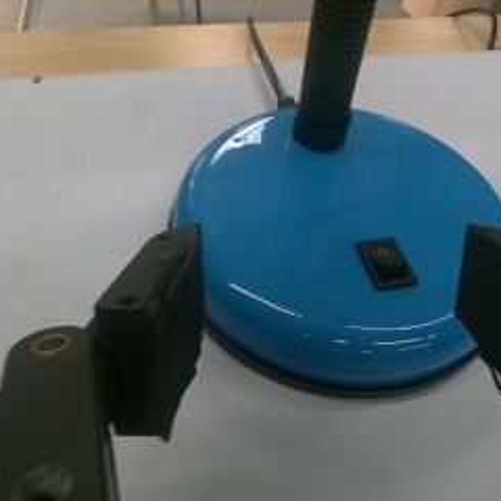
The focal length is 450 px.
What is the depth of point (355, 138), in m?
0.203
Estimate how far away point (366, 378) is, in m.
0.147
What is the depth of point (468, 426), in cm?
15.0
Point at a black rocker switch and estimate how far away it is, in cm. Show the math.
Pixel: (389, 268)
Edges: (375, 241), (397, 286)
Apparent size = sqrt((397 - 375)^2 + (286 - 241)^2) = 50 px
Real size: about 1.8 cm
Distance from the camera = focal length * real size / apparent size = 450 * 1.8 / 50 = 16.2 cm
